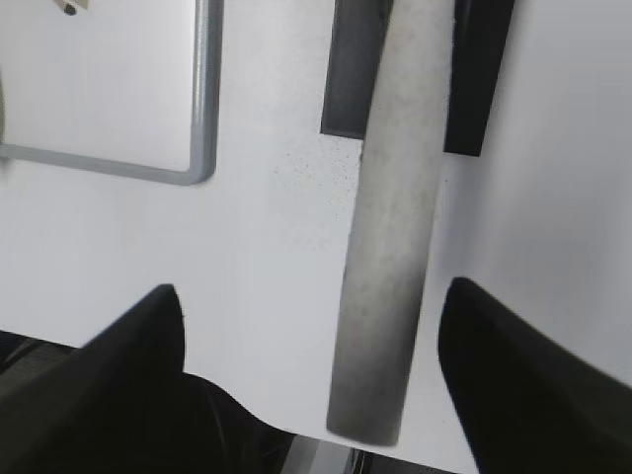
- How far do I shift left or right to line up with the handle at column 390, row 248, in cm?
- About 1.7 cm right.
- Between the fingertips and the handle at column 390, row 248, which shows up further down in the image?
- In the image, the fingertips appear further down.
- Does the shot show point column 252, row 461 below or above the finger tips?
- In the shot, point column 252, row 461 is below the finger tips.
